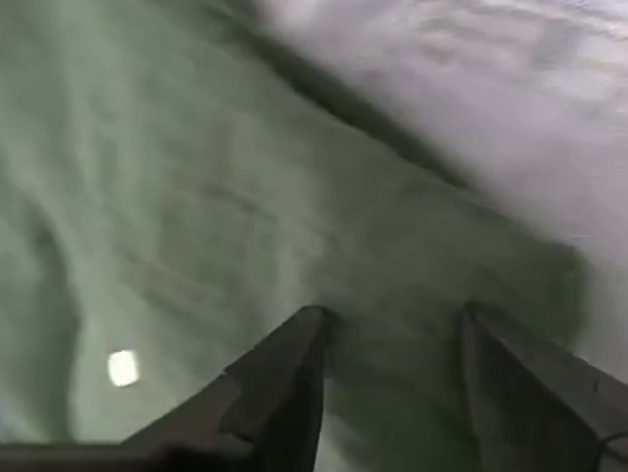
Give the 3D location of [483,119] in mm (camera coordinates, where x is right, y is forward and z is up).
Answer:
(42, 130, 29)

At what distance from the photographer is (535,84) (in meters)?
0.123

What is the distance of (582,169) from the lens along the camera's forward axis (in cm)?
12.1

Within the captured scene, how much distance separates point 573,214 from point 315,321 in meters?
0.071

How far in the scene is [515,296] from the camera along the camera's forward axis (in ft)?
0.373

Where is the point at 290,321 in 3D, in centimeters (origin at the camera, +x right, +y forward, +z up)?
(-0.4, 9.3, -1.5)

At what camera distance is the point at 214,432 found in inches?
2.30

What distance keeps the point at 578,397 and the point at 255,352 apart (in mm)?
44

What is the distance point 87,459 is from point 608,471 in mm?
52

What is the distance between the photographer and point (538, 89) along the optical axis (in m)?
0.123

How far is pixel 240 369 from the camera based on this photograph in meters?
0.074

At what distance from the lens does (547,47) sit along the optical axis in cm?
12.0

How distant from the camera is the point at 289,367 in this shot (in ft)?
0.242

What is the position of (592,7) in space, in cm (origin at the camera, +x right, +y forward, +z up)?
(6.0, 11.3, 4.9)

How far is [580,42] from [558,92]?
1.1cm

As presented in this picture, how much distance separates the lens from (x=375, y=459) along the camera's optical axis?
11.5 cm
